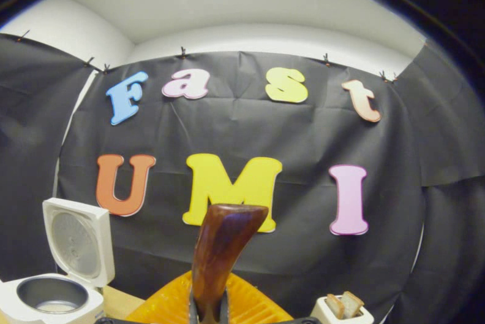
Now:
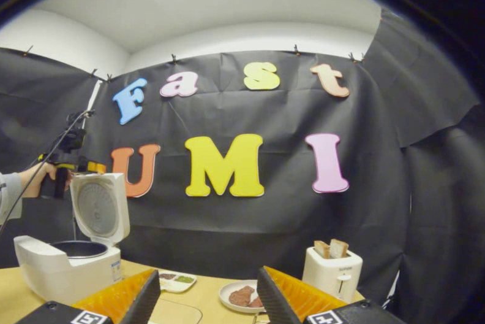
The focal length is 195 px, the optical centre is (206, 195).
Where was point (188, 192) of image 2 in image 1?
[185, 220]
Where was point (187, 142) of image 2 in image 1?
[190, 159]
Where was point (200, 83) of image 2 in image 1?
[212, 84]
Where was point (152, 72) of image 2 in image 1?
[155, 66]
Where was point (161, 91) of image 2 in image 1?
[164, 90]
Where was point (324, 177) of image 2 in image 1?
[344, 217]
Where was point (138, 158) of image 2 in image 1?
[128, 170]
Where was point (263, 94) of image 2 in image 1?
[287, 107]
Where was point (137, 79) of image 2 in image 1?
[137, 72]
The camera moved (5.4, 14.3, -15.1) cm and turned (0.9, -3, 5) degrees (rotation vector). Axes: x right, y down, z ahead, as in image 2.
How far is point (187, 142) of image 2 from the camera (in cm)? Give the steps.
Match in image 1: (190, 159)
Lens distortion: too large to triangulate
Depth by eye ≈ 94.1 cm
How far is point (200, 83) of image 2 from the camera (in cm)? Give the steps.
Match in image 1: (212, 84)
Lens distortion: too large to triangulate
Depth by eye ≈ 96.6 cm
